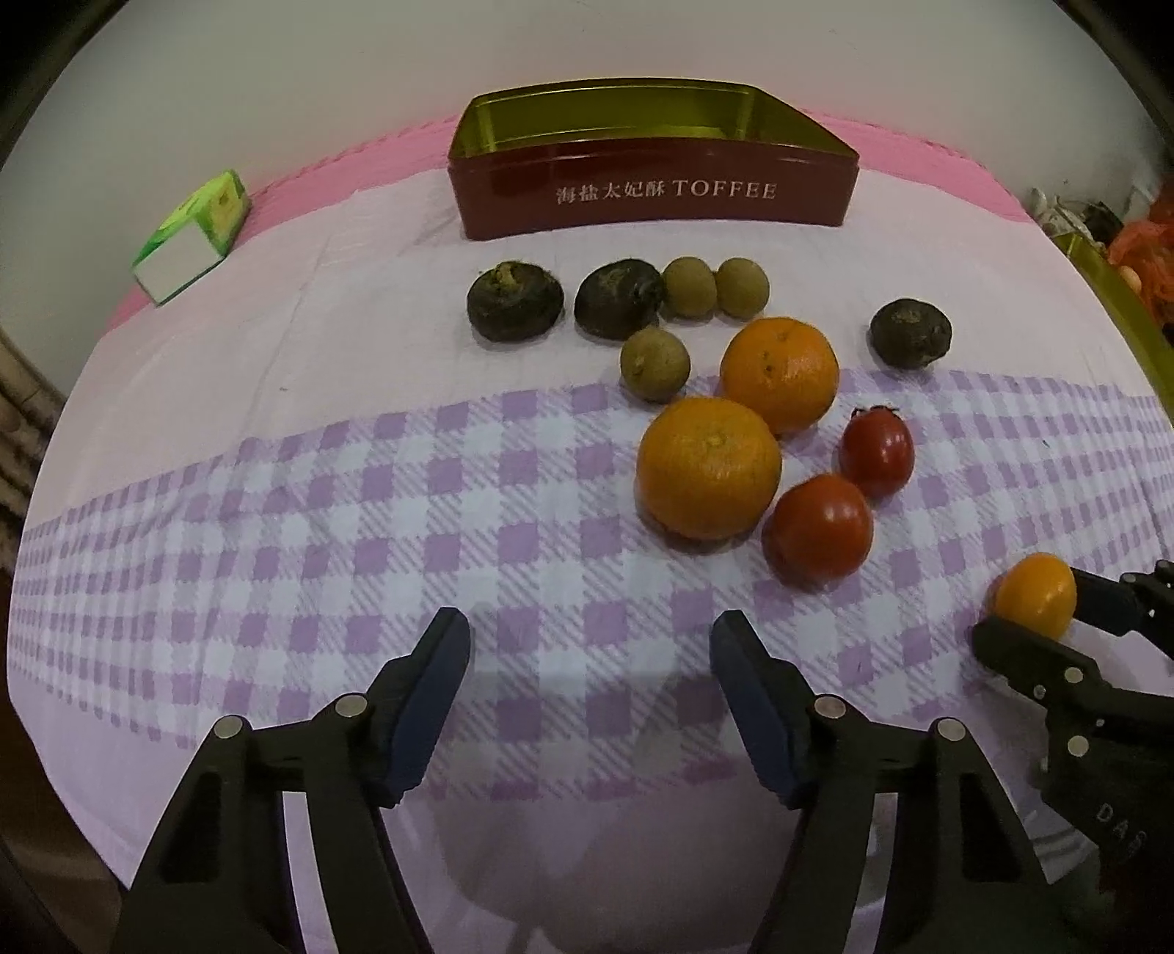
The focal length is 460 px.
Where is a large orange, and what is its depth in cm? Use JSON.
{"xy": [706, 461], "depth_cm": 11.4}
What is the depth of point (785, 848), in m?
0.091
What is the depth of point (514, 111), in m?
0.265
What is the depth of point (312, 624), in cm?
12.8
